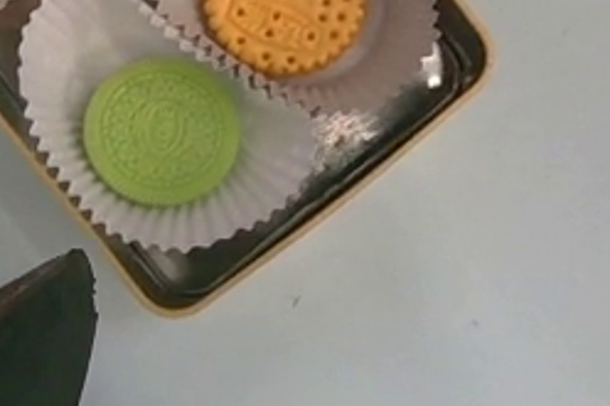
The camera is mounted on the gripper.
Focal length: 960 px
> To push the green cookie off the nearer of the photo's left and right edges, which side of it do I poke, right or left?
right
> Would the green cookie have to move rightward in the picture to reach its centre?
yes
